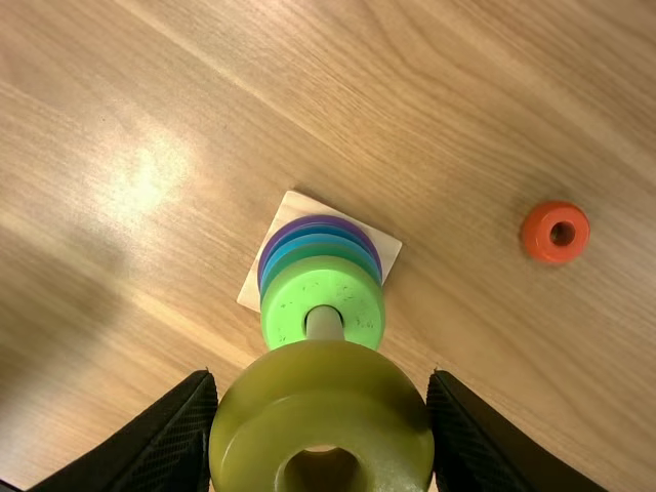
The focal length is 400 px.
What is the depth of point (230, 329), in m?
0.29
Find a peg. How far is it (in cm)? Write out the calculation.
Position in the image: (325, 324)
Opposite edges: (305, 322), (342, 322)
Size in pixels = 342 - 305 = 37 px
Actual size: about 1.4 cm
Depth = focal length * actual size / size in pixels = 400 * 1.4 / 37 = 15.1 cm
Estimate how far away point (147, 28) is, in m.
0.25
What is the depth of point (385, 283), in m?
0.29
